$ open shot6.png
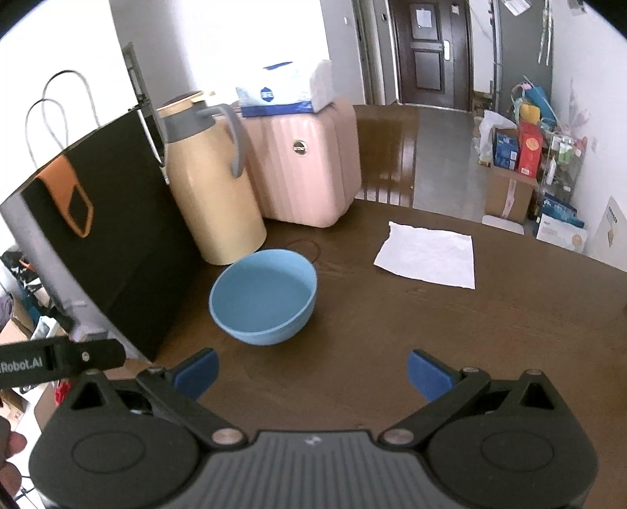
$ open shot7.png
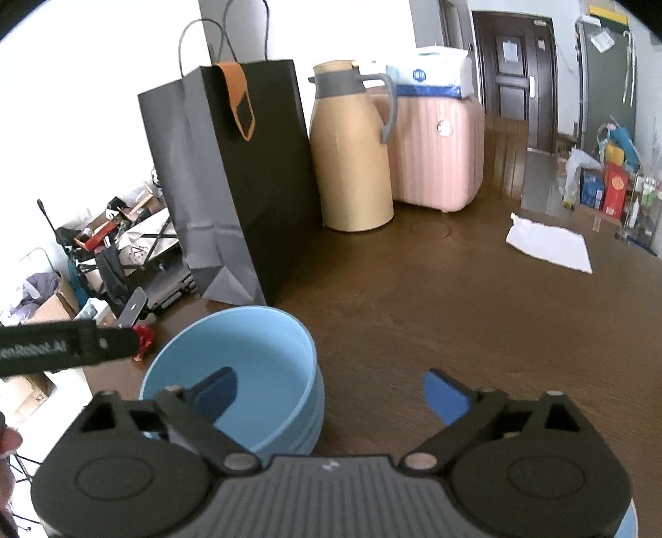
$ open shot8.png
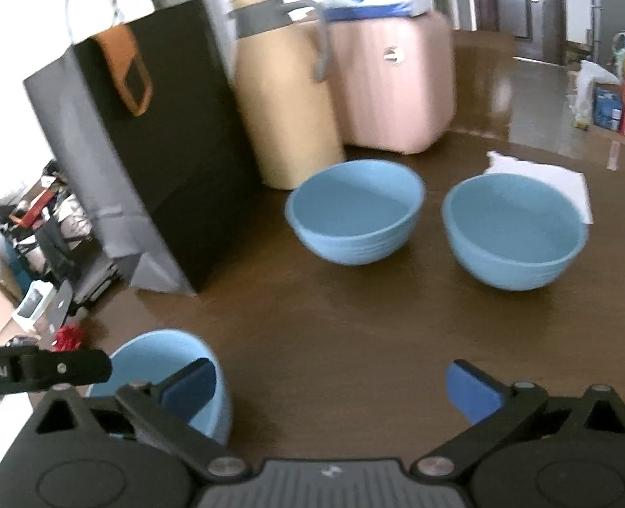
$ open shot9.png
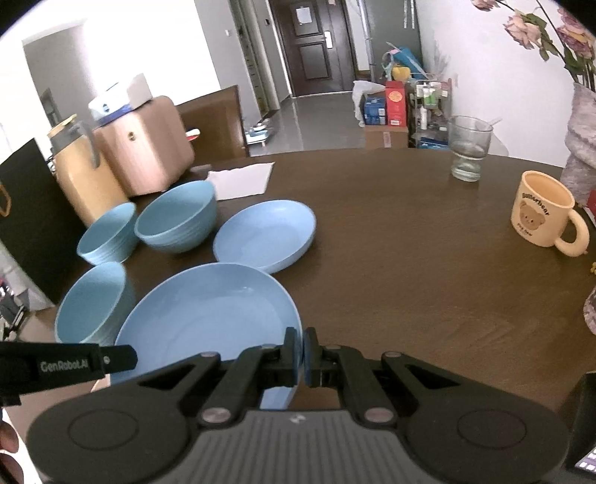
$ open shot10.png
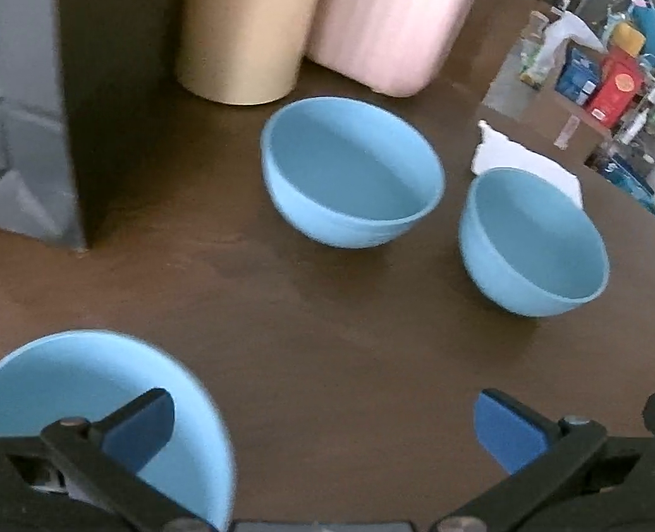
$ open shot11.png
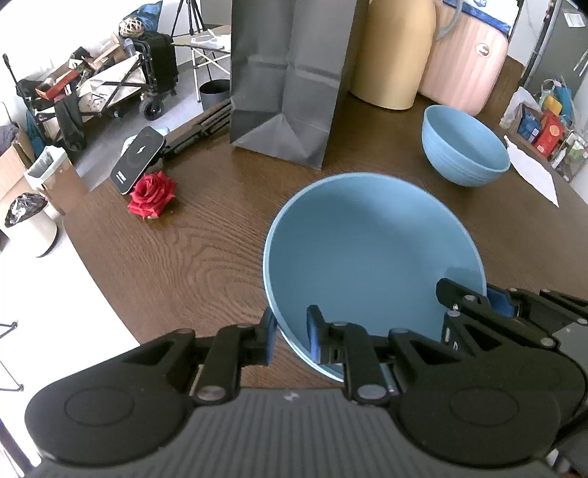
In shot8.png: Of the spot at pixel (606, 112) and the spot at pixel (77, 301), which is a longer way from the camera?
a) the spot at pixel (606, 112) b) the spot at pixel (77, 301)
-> a) the spot at pixel (606, 112)
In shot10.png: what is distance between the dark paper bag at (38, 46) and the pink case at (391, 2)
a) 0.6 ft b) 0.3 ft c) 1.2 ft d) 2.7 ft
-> c) 1.2 ft
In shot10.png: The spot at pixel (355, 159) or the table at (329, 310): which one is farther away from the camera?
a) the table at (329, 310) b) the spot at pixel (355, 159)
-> b) the spot at pixel (355, 159)
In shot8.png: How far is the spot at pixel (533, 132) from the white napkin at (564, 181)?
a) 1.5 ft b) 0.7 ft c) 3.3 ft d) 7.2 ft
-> d) 7.2 ft
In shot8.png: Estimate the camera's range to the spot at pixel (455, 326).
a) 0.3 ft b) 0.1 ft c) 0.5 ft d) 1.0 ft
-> d) 1.0 ft
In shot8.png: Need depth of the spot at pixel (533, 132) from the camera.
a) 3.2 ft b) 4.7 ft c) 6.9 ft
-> c) 6.9 ft
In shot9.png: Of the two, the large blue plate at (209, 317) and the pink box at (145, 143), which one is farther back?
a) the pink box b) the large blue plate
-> a) the pink box
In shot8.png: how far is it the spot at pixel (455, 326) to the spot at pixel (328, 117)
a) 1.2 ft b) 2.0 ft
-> a) 1.2 ft
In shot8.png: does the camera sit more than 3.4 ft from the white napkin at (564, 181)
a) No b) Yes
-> a) No
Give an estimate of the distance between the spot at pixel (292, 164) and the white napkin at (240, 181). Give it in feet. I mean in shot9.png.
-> 0.4 ft
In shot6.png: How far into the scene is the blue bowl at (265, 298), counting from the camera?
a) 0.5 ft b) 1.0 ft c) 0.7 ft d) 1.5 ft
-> d) 1.5 ft
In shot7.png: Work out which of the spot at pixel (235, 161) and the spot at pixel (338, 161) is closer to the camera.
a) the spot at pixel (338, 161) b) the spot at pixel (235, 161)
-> b) the spot at pixel (235, 161)
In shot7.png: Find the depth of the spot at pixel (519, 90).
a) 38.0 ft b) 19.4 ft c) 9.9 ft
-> c) 9.9 ft
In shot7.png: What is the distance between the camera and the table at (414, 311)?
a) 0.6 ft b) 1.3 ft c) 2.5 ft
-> b) 1.3 ft
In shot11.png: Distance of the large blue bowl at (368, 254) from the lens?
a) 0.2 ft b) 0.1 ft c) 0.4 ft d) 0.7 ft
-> d) 0.7 ft
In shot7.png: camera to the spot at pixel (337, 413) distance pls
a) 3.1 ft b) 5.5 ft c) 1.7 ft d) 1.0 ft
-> d) 1.0 ft
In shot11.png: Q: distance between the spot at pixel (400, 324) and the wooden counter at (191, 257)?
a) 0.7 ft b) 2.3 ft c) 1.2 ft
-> a) 0.7 ft
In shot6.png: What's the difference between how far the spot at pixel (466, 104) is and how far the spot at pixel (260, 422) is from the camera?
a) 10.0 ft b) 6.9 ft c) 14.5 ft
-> a) 10.0 ft
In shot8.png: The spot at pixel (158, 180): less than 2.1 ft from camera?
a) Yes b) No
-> a) Yes
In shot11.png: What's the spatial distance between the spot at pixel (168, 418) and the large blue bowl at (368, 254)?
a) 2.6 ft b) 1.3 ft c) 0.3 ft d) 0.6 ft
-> d) 0.6 ft
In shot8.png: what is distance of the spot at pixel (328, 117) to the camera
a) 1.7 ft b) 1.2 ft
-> a) 1.7 ft
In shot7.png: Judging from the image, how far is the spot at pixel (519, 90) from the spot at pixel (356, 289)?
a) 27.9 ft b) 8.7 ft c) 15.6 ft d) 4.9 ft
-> c) 15.6 ft
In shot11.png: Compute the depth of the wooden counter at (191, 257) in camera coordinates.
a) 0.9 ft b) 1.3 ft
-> a) 0.9 ft
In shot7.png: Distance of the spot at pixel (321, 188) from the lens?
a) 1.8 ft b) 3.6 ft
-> a) 1.8 ft
